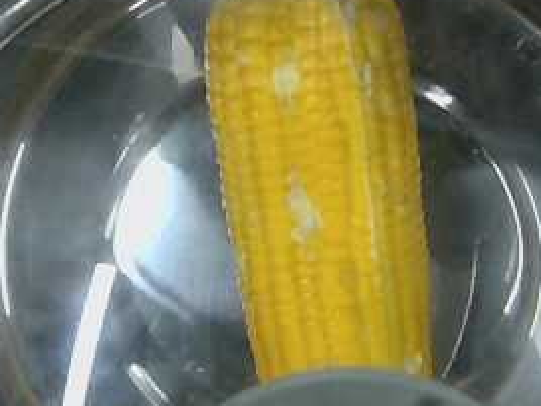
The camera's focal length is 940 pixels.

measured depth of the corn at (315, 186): 0.225 m
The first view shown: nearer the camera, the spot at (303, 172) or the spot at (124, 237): the spot at (303, 172)
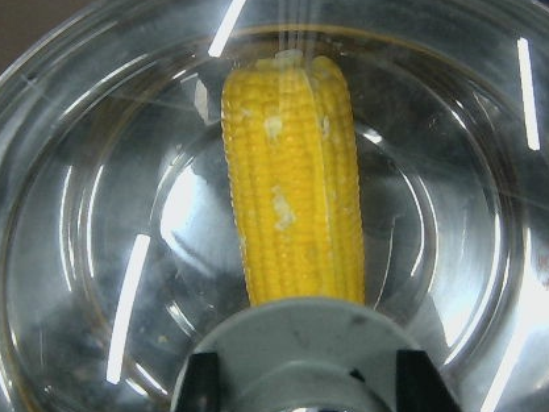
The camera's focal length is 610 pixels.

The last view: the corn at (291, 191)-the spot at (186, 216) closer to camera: the corn at (291, 191)
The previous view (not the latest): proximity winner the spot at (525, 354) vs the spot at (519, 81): the spot at (519, 81)
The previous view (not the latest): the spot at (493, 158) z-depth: 0.273 m
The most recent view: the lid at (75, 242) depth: 0.253 m
